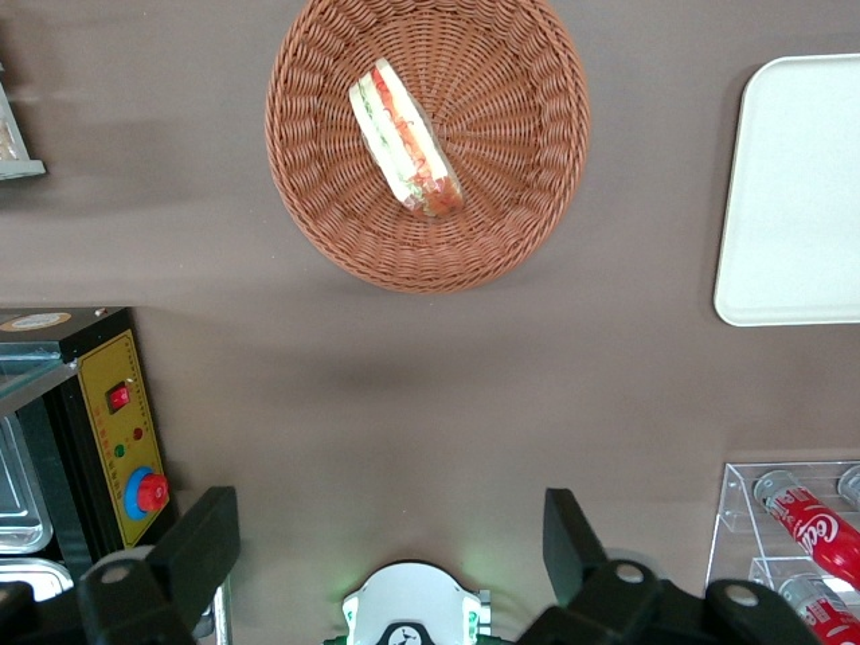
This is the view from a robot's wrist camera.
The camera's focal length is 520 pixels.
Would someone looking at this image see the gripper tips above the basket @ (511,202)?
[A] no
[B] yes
A
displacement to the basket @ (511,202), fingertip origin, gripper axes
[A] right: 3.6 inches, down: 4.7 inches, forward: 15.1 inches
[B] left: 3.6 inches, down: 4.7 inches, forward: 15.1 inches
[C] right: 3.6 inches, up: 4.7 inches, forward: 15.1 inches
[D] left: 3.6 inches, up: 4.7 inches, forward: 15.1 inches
C
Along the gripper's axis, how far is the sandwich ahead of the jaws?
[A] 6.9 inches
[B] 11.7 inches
B
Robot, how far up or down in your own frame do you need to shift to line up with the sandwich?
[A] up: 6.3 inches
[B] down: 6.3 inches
A
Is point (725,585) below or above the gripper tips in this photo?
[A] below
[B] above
A
